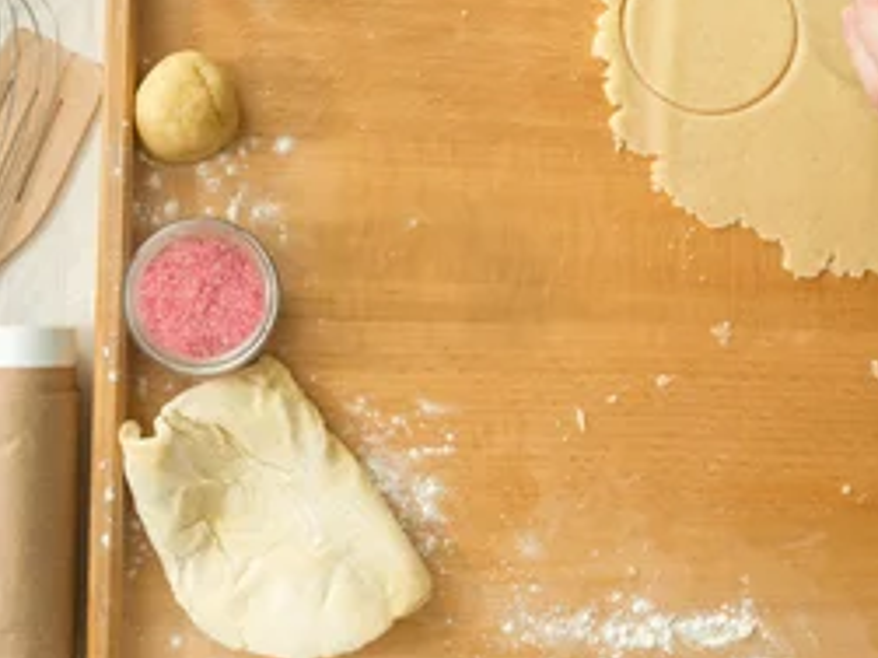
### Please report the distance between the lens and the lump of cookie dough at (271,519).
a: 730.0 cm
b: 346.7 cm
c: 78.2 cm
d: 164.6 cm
c: 78.2 cm

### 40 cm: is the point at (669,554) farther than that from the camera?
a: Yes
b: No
a: Yes

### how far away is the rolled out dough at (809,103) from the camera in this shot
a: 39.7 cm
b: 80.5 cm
b: 80.5 cm

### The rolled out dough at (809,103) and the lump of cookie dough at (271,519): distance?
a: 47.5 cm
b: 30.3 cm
b: 30.3 cm

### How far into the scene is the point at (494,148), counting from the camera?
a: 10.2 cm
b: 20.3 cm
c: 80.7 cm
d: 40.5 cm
c: 80.7 cm

